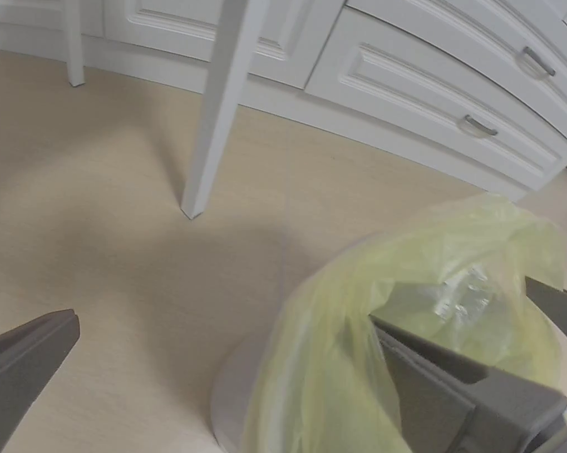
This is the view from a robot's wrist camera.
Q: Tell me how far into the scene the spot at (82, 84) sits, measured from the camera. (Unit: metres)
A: approximately 0.432 metres
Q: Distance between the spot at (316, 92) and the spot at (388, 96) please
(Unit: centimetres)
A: approximately 14.4 centimetres
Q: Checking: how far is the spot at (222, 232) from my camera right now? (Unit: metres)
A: approximately 0.413 metres
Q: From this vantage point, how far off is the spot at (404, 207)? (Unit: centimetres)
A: approximately 59.8 centimetres
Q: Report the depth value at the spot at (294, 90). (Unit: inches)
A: approximately 20.9 inches
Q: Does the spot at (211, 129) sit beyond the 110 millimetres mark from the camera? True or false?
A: true
